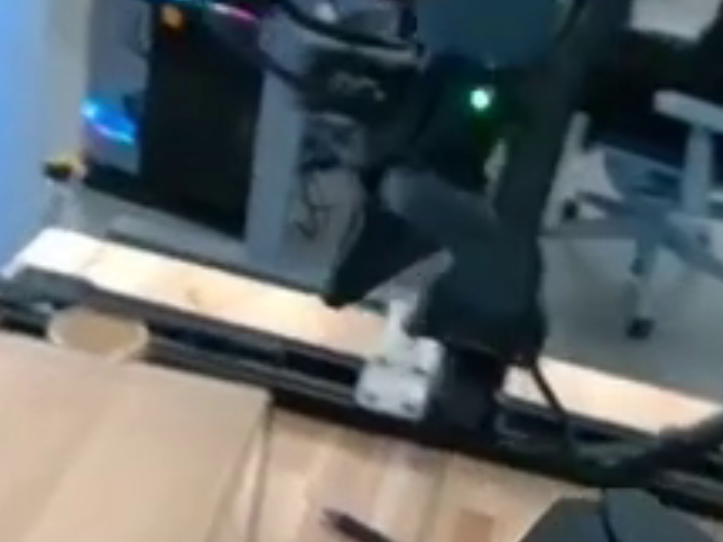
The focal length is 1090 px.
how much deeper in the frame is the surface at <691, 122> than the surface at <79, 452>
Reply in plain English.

Looks like 1.58 meters.

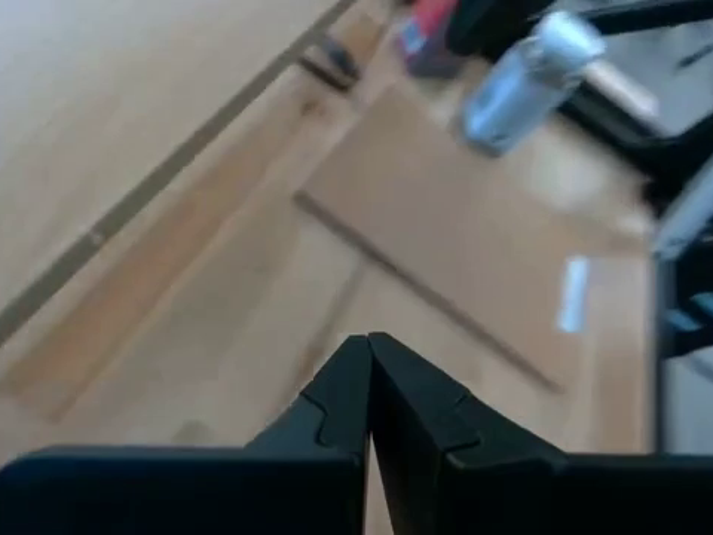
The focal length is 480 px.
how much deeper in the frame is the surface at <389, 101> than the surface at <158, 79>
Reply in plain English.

Looks like 0.10 meters.

